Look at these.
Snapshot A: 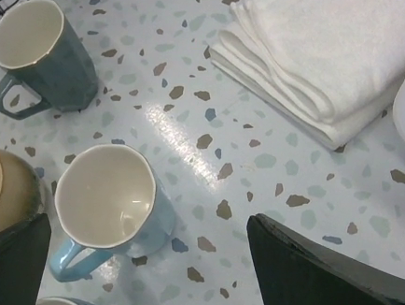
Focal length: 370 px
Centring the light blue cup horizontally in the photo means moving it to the right.
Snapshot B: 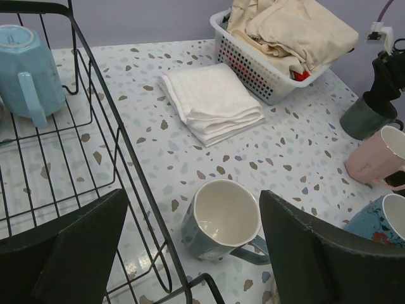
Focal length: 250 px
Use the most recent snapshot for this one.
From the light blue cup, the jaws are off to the right as seen in the photo.
